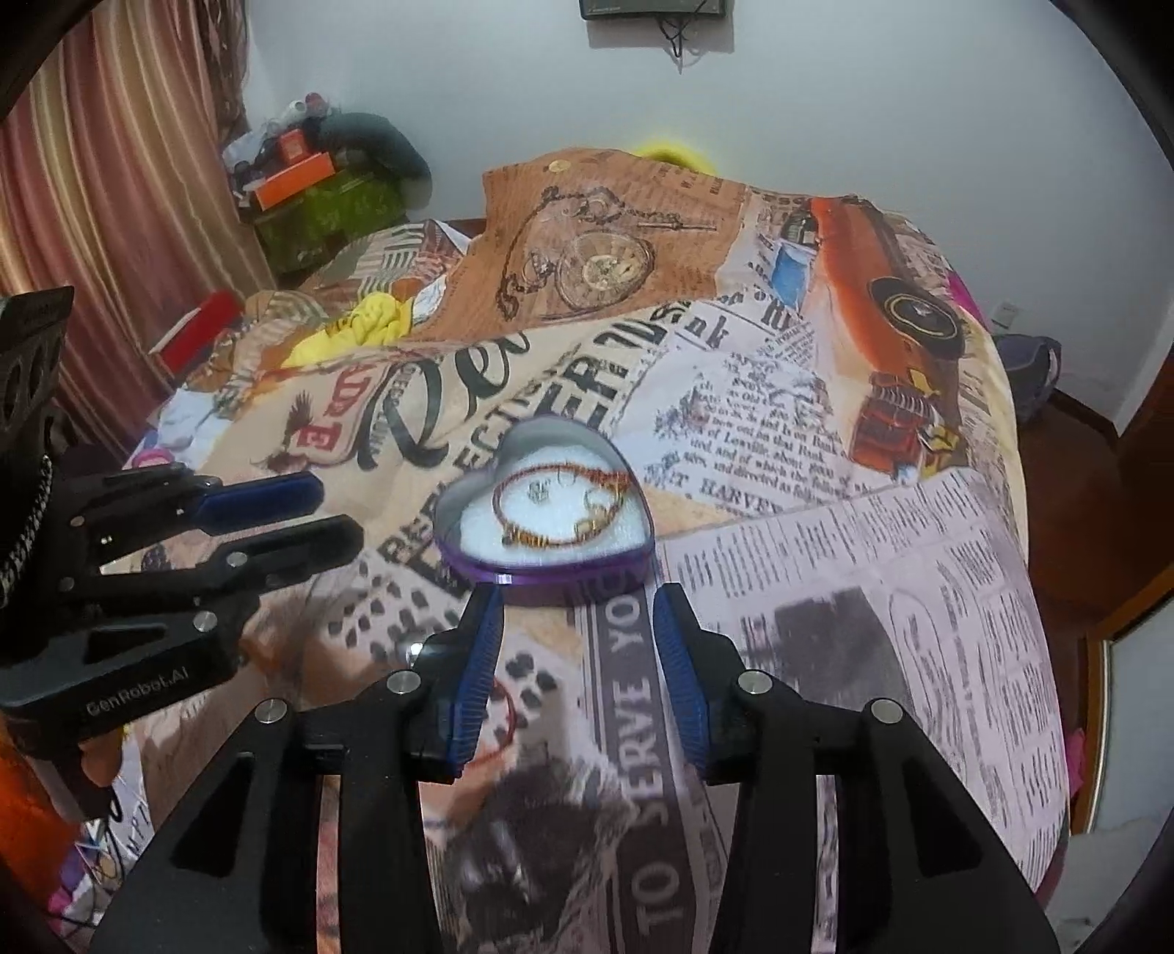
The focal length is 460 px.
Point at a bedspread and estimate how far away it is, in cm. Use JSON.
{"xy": [789, 365], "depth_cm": 30.0}
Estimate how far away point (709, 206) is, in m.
0.565
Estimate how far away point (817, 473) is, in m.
0.242
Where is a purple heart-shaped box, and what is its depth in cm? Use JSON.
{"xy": [540, 432], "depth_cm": 24.4}
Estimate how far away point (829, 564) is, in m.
0.203
